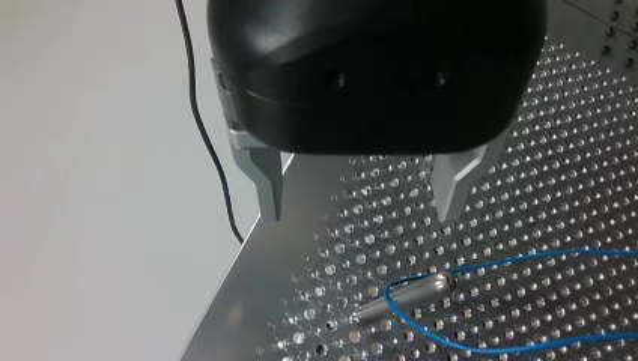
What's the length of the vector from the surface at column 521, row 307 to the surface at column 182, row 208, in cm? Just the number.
43
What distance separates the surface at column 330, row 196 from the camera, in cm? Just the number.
40
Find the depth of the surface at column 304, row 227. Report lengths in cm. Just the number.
39
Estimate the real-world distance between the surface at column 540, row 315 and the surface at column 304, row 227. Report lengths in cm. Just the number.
22
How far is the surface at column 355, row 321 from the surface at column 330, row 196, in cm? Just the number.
11
